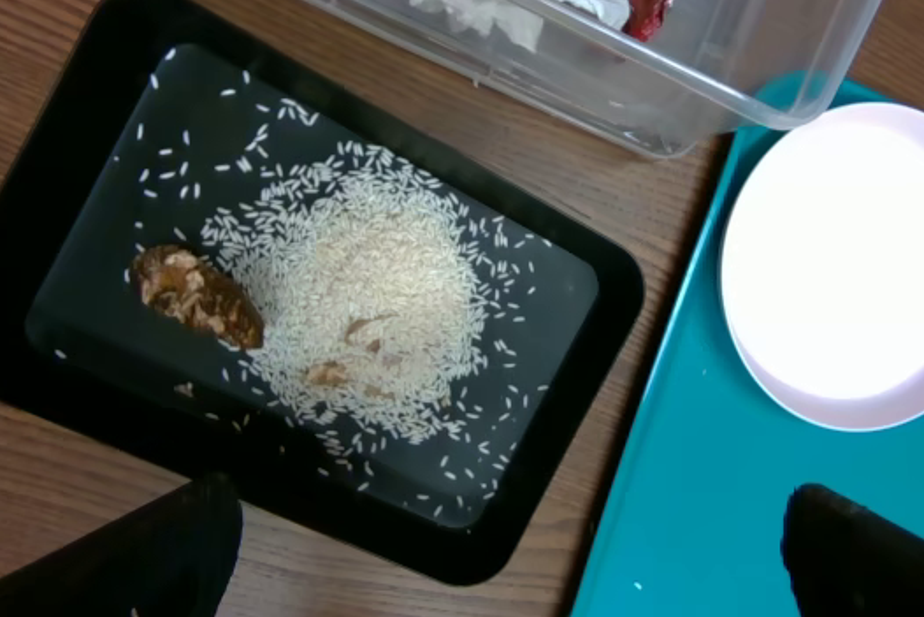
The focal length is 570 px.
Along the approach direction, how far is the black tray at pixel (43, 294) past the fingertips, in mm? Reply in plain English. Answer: About 172 mm, forward only.
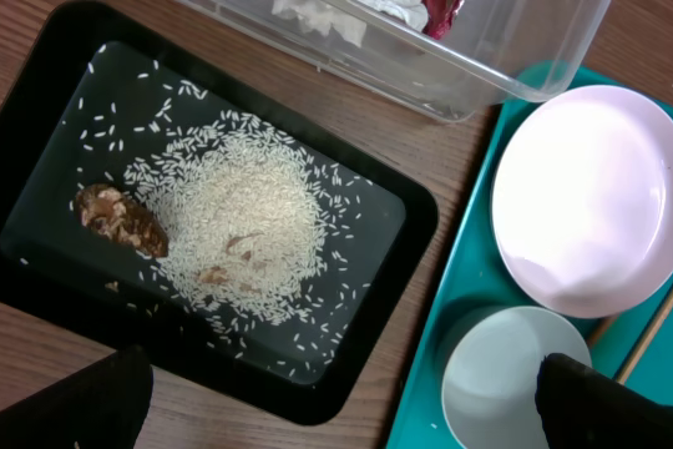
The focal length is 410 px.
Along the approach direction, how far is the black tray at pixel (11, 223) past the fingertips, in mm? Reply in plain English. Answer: About 171 mm, forward only.
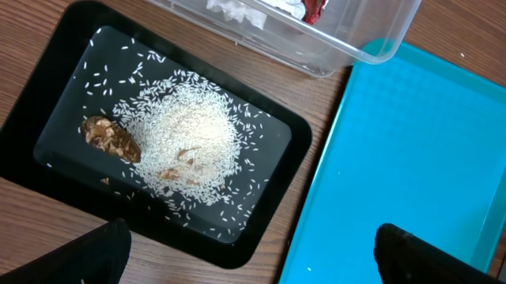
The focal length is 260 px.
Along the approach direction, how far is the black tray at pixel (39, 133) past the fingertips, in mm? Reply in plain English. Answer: About 172 mm, forward only.
